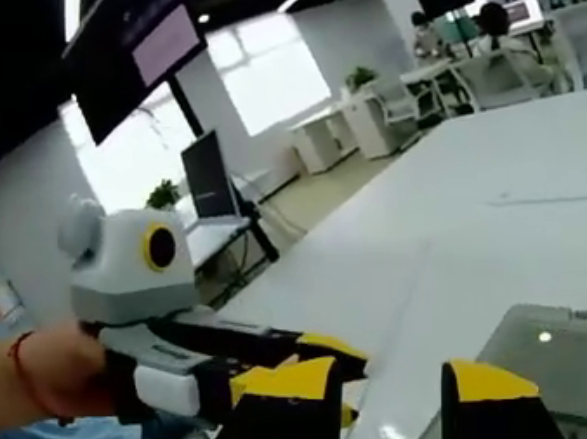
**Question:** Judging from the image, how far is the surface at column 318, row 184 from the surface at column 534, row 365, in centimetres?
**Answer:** Approximately 445.3 centimetres

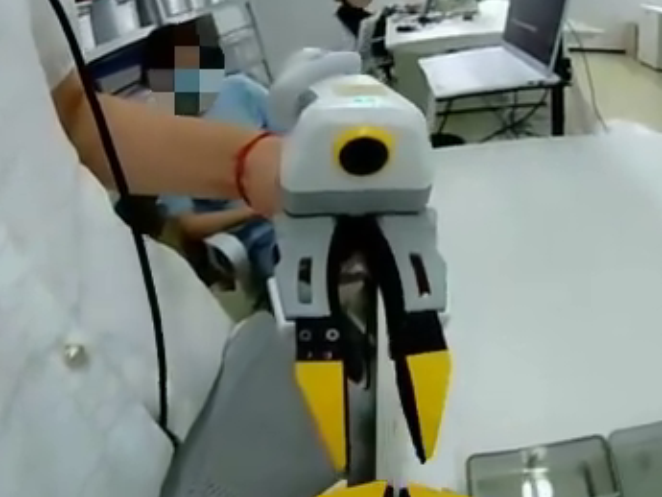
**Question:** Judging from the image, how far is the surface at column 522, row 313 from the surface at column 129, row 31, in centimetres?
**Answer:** Approximately 196.2 centimetres

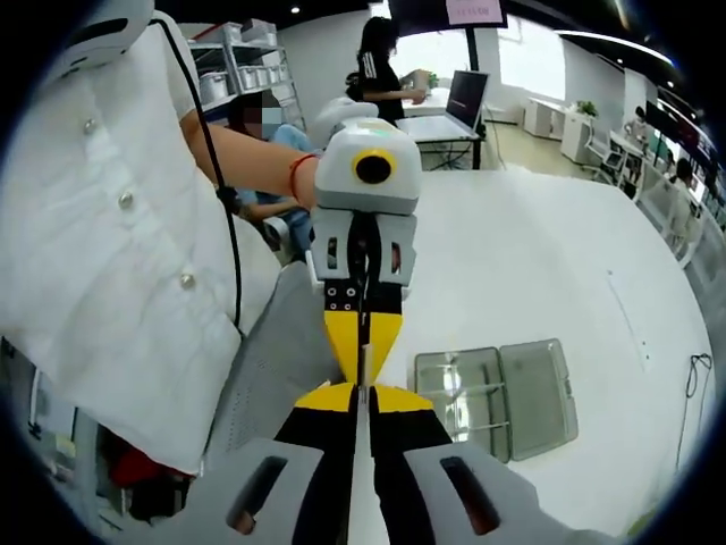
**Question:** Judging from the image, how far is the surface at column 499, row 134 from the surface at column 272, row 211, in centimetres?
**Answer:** Approximately 403.4 centimetres

